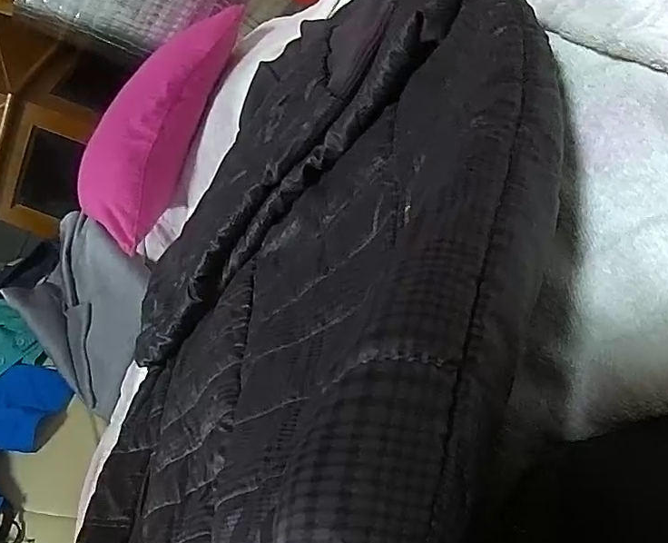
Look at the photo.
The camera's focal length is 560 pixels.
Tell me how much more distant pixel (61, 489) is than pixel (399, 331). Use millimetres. 700
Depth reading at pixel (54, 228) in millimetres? 1313
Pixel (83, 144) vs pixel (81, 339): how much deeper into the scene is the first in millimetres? 214
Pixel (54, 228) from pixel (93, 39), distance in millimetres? 493
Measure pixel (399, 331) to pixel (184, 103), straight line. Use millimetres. 731
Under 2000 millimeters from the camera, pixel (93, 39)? Yes
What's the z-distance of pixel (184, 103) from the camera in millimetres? 758
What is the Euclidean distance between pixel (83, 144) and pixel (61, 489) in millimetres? 735
